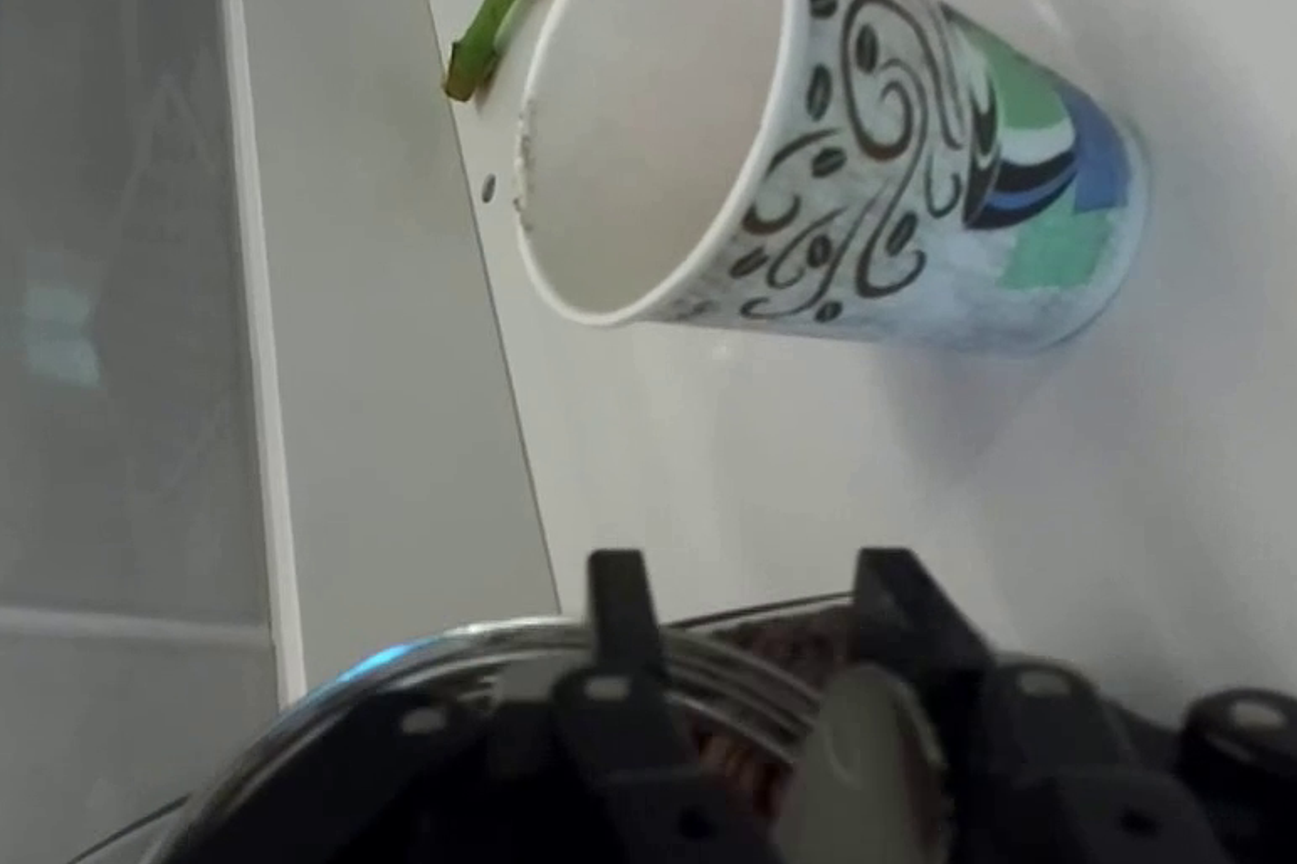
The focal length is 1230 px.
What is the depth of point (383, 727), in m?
0.117
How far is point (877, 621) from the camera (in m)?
0.158
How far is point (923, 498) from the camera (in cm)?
30.2
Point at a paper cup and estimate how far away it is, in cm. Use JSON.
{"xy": [813, 168], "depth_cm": 20.4}
